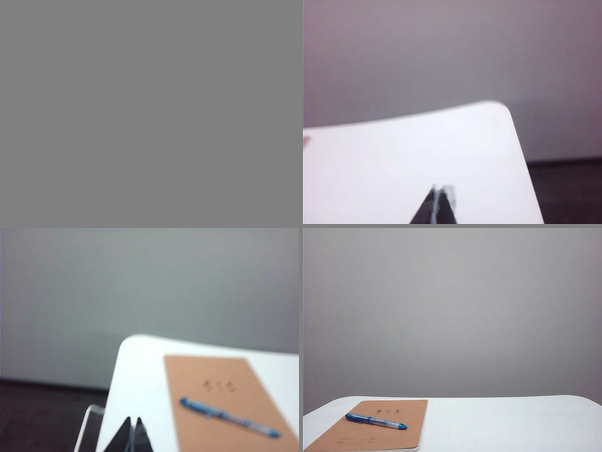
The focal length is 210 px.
the spot at (79, 334) rearward offset from the pen at (229, 416) - 60 centimetres
the spot at (219, 294) to the pen at (229, 416) straight line - 55 centimetres
real distance the spot at (111, 313) to the spot at (79, 334) - 19 centimetres
distance camera to the spot at (105, 361) - 102 centimetres
